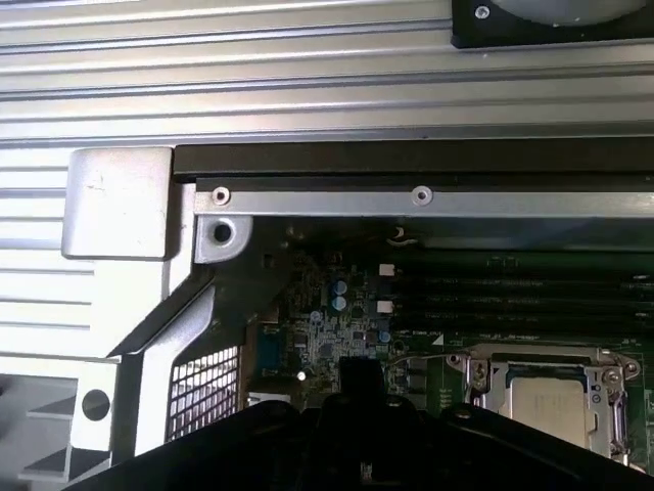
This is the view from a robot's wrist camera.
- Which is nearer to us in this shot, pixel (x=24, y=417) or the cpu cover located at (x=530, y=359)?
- the cpu cover located at (x=530, y=359)
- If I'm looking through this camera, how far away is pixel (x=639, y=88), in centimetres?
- approx. 25.7 cm
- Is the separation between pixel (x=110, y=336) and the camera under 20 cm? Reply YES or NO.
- YES
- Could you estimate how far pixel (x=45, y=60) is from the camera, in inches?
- approx. 12.5 in
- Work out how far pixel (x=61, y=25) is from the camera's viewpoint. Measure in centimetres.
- approx. 32.0 cm
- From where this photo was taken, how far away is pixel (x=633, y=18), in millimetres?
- approx. 258 mm
